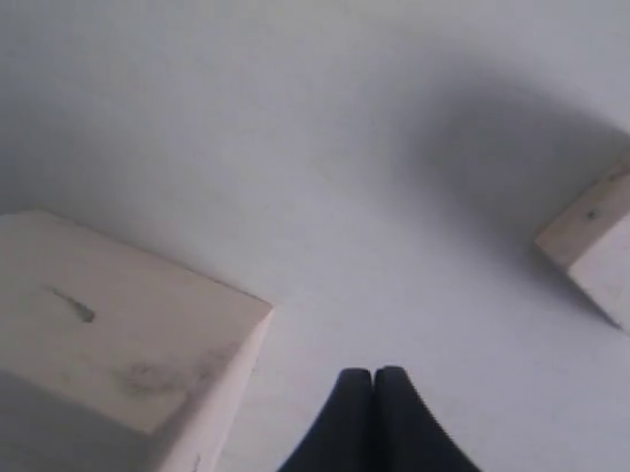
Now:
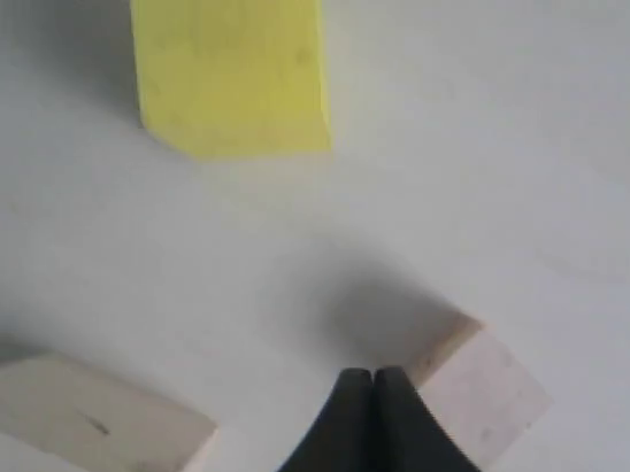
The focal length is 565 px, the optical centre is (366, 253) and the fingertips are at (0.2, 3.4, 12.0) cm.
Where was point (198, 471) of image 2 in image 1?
[248, 364]
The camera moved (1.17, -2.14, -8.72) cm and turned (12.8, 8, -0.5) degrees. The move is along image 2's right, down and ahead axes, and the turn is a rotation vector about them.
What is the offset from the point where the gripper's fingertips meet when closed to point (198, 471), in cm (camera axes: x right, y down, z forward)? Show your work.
In image 1: (248, 364)
Lens distortion: small
Corrected for the turn = (248, 364) rotated by (-12.8, -8, 0.5) degrees = (148, 510)
Disparity in x = 148 - 198 = -50 px
Pixels from centre = 148 - 366 = -218 px
Depth = (focal length · move right - pixels from centre · move ahead) / disparity = (565 · 1.17 - (-218) · (-8.72)) / (-50) = (661.05 - 1900.96) / (-50) = -1239.91 / (-50) = 24.8 cm
Right of the camera = (x - centre x) · depth / focal length = (198 - 366) · 24.8 / 565 = -7.4 cm
Down from the camera = (y - centre y) · depth / focal length = (471 - 253) · 24.8 / 565 = 9.6 cm
From the fingertips = (right, down, depth) - fingertips = (-7.4, 9.6, 24.8) - (0.2, 3.4, 12.0) = (-7.6, 6.2, 12.8) cm
Would closing now pinch that exact spot? no
